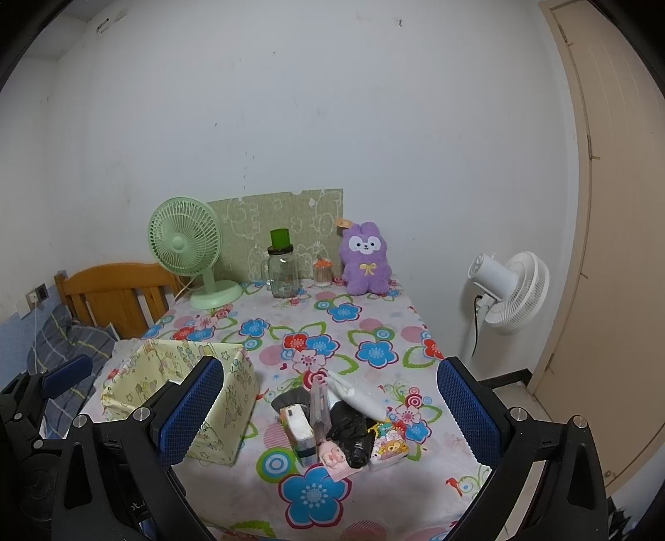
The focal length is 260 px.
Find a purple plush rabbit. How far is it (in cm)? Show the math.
Pixel: (363, 246)
Edge pixels: (343, 262), (386, 256)
Span in pixels = sqrt((386 - 343)^2 + (262 - 256)^2) = 43 px
Physical span ≈ 12.3 cm
Depth = focal length * physical span / span in pixels = 260 * 12.3 / 43 = 74.4 cm
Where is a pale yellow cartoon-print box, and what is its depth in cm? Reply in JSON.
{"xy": [160, 361], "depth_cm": 37.2}
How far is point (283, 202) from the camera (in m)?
0.752
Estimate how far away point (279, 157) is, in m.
0.694
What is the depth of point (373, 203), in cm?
75.8
